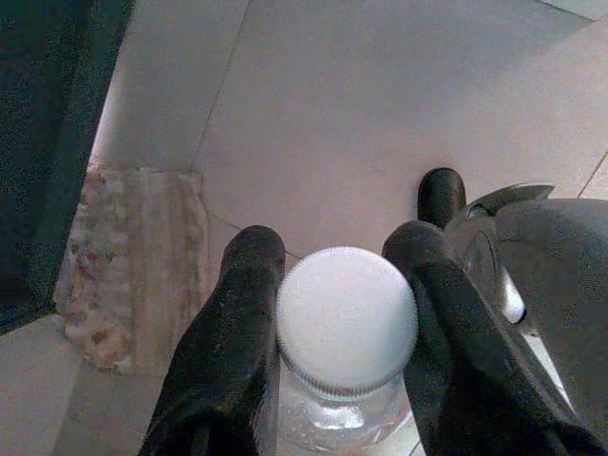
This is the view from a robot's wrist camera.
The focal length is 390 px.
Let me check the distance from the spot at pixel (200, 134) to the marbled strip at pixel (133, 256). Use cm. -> 24.5
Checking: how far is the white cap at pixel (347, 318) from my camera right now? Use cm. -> 7.1
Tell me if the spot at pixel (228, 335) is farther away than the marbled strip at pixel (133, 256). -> No
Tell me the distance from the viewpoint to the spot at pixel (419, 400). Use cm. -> 7.7
